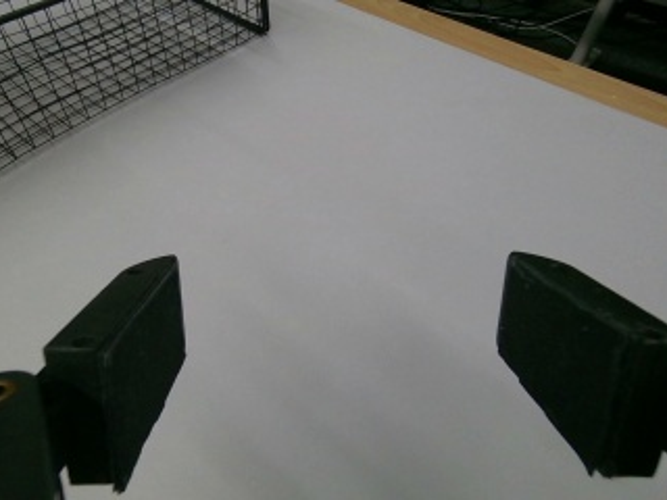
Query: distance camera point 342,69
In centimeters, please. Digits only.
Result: 34.3
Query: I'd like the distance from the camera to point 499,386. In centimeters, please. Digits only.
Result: 20.2
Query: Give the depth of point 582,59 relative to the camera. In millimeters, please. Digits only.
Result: 1483
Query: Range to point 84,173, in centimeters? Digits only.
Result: 26.6
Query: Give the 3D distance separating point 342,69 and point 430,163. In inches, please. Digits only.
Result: 4.5
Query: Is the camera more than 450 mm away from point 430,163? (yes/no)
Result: no
